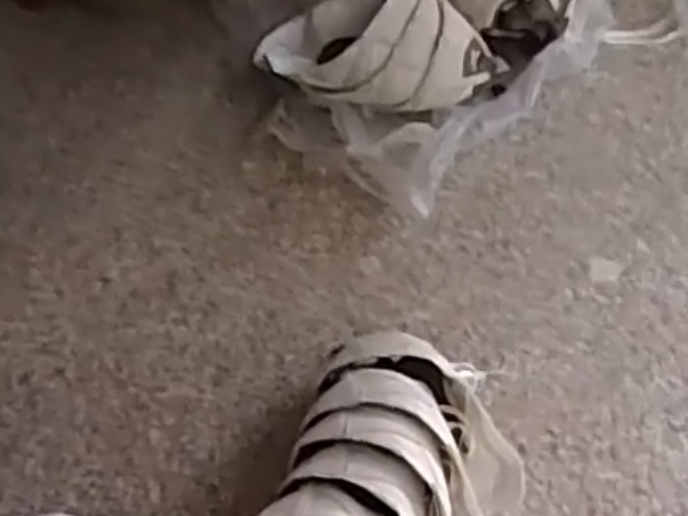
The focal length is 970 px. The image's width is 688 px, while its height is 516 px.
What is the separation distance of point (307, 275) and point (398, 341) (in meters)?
0.175

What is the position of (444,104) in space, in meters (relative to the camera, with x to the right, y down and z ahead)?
(0.119, -0.171, 1.096)

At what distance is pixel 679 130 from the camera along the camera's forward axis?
1.074 m

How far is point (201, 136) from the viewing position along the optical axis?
1196mm

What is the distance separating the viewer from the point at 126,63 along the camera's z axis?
1.288m

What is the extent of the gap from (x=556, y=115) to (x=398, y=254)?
26.5 centimetres

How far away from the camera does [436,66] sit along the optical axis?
1.078m

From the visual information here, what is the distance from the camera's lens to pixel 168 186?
1165 millimetres

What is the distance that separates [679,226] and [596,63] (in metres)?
0.271

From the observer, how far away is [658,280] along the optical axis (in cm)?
97.0

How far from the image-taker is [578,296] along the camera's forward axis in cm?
97.9

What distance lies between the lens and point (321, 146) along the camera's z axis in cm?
112.1

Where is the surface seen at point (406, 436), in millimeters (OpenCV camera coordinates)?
(55, 148, 789)

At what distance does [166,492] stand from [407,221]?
0.375 metres

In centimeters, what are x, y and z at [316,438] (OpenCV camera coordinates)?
(-1.8, 15.2, 81.7)

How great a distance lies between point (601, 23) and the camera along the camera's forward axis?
46.06 inches
